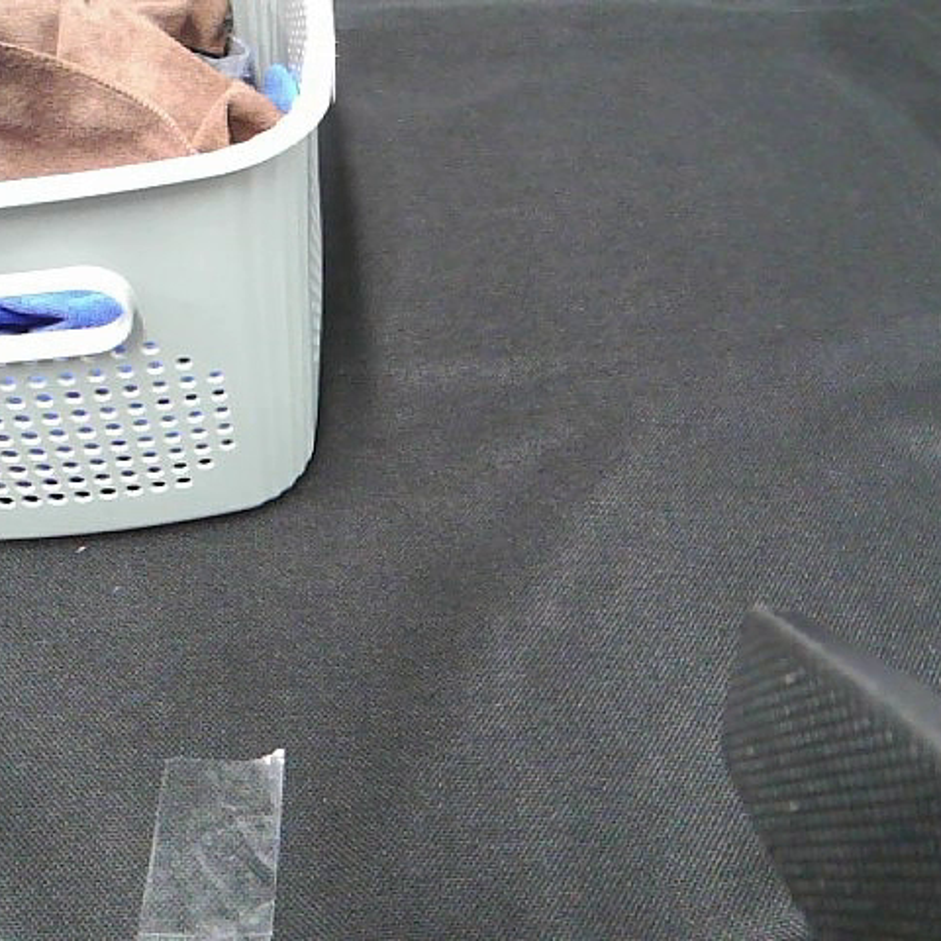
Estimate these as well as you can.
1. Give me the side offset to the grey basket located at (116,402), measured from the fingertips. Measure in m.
Roughly 0.081 m to the left.
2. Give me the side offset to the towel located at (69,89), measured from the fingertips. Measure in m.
Roughly 0.120 m to the left.
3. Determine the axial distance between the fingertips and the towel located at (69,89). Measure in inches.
14.4 in forward.
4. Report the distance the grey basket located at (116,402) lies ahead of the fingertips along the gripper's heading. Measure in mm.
235 mm more.
